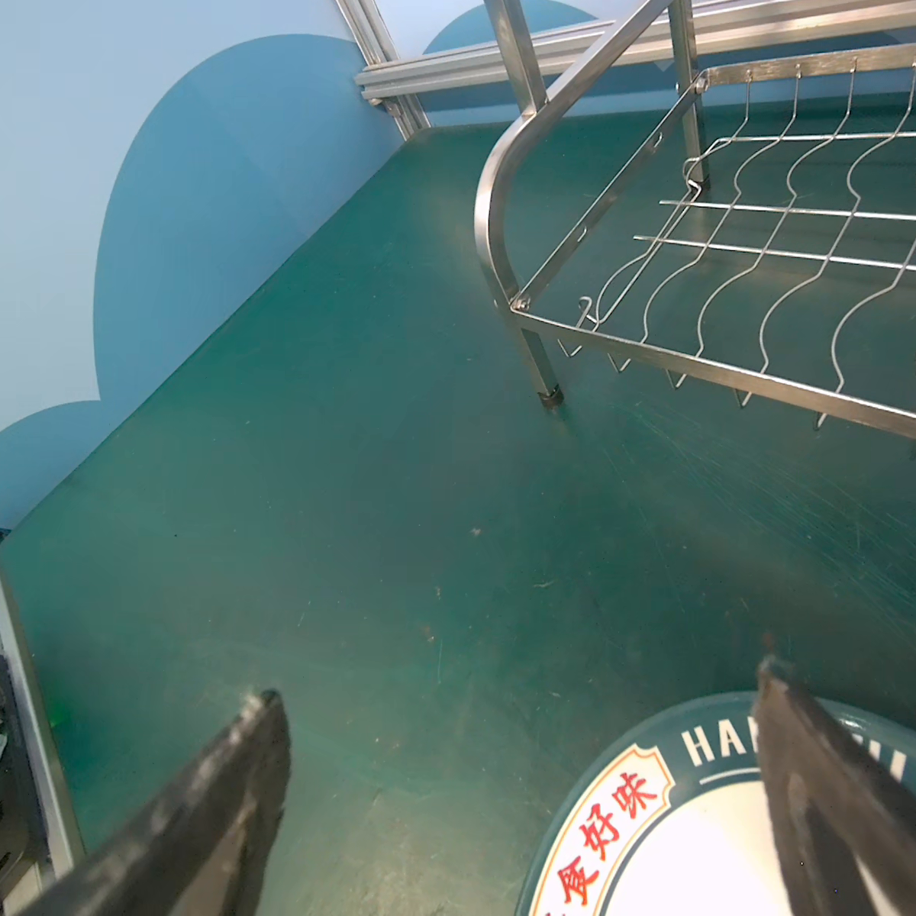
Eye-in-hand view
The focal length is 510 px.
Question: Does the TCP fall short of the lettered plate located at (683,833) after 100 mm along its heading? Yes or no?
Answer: no

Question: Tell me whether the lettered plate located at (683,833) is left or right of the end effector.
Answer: right

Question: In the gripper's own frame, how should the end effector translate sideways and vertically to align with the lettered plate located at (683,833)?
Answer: right 70 mm / down 138 mm

